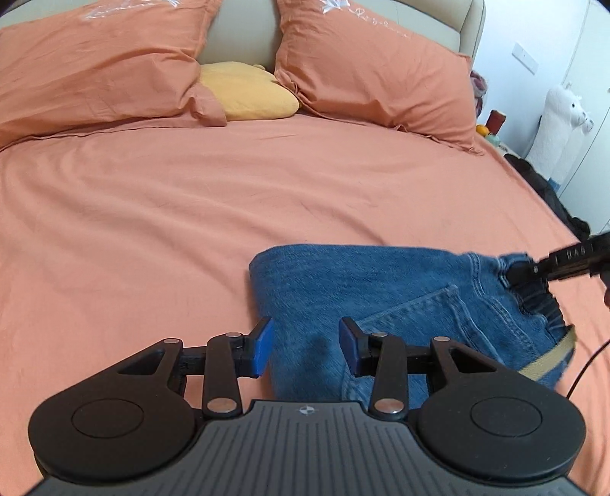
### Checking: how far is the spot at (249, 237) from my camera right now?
28.8 centimetres

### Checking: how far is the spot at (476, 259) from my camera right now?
26.6 centimetres

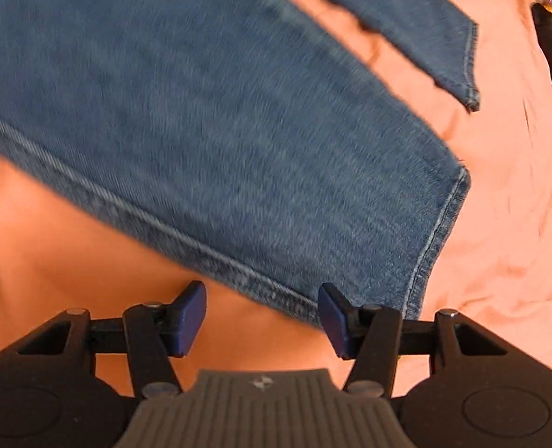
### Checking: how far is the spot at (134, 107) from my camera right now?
17.7 centimetres

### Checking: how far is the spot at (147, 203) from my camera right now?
17.1 centimetres

